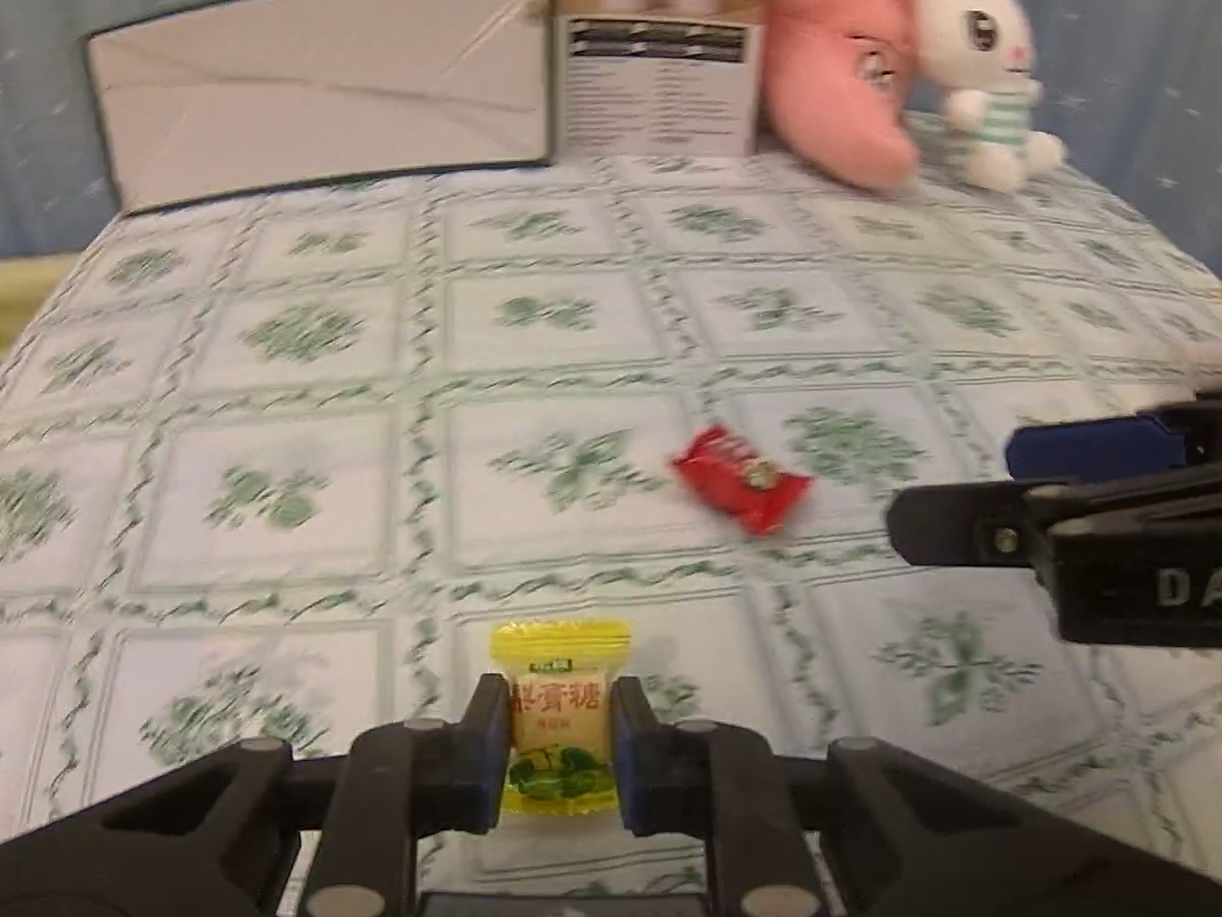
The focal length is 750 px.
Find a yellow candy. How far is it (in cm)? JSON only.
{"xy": [560, 716], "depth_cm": 14.7}
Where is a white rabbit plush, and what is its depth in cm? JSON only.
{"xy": [983, 54], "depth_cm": 36.5}
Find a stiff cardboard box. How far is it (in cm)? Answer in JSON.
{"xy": [326, 84], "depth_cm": 35.0}
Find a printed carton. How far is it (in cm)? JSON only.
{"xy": [665, 34], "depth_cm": 37.4}
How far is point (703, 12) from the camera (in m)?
0.366
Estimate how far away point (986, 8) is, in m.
0.352
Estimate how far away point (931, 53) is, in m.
0.382
